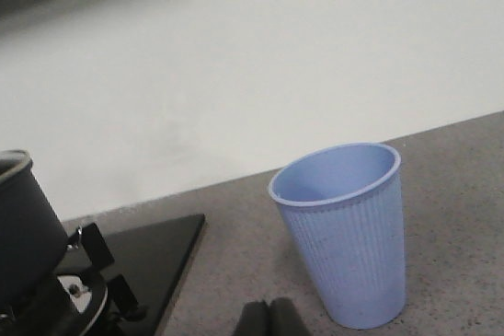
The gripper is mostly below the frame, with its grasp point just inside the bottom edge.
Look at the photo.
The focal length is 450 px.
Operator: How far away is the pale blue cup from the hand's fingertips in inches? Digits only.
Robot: 5.6
